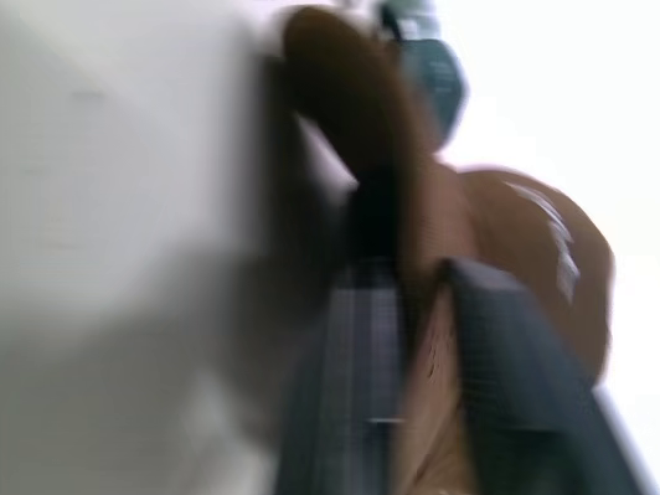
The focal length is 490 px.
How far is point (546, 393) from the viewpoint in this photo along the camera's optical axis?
2.52 inches

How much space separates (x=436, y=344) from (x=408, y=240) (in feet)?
0.07

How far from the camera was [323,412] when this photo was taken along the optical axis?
63 millimetres

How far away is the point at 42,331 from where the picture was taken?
0.07m

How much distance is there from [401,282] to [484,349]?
24 millimetres

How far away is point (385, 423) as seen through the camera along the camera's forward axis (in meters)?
0.06

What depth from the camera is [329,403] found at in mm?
64

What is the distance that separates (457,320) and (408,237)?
2.6cm

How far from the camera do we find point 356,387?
65 millimetres

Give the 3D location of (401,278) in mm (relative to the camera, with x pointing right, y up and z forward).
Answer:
(13, -6, 93)

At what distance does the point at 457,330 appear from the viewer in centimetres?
7.8

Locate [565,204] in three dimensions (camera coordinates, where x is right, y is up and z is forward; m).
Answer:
(0.084, 0.016, 0.173)

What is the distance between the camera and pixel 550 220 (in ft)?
0.54

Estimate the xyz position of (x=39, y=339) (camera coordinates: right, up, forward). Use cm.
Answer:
(-4.3, -1.3, 7.1)

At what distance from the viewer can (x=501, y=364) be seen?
6.8cm
